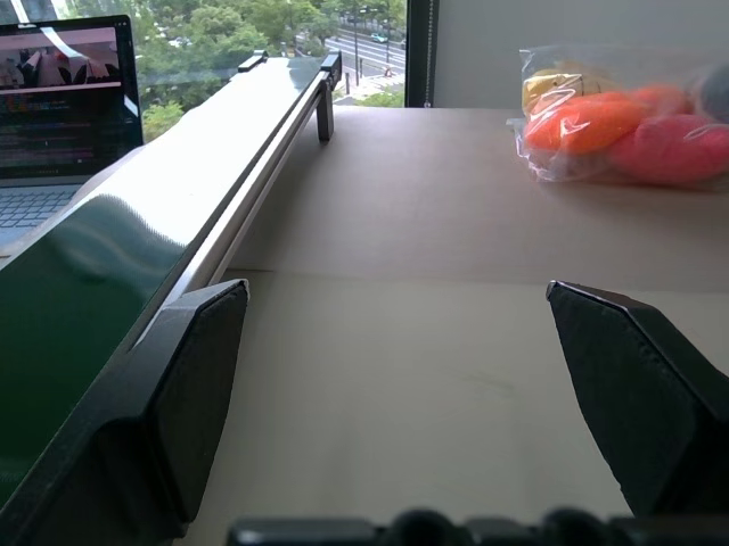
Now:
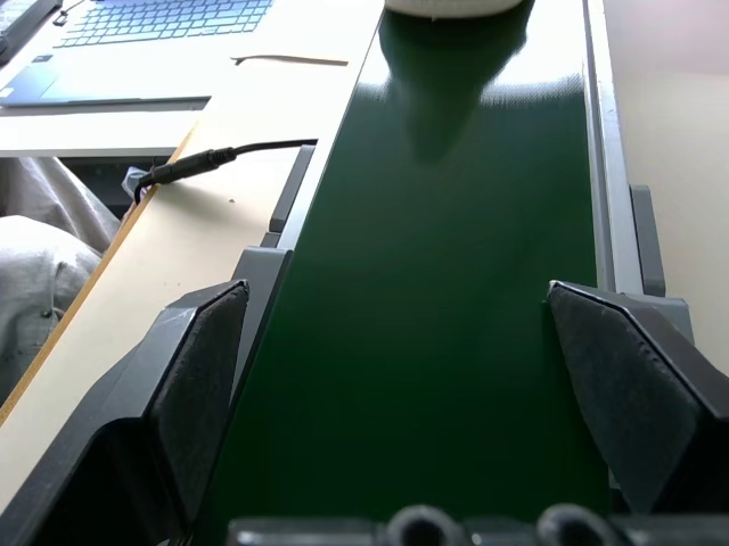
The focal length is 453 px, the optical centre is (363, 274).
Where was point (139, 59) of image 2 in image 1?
out of view
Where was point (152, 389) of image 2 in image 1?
on the gripper
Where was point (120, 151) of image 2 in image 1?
out of view
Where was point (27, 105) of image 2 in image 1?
out of view
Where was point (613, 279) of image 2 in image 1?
hidden
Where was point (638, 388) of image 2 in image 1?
on the gripper
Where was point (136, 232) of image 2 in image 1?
out of view
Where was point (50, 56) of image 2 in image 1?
out of view
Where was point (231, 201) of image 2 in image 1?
out of view
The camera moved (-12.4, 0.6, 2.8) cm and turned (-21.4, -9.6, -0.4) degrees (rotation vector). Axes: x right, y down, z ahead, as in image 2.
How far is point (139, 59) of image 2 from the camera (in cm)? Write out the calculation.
Match in image 1: out of view, so can't triangulate
Estimated depth ≈ 44.8 cm
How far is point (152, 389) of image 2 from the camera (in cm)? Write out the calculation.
Match in image 1: it moves with the camera, so can't triangulate
Estimated depth ≈ 6.2 cm
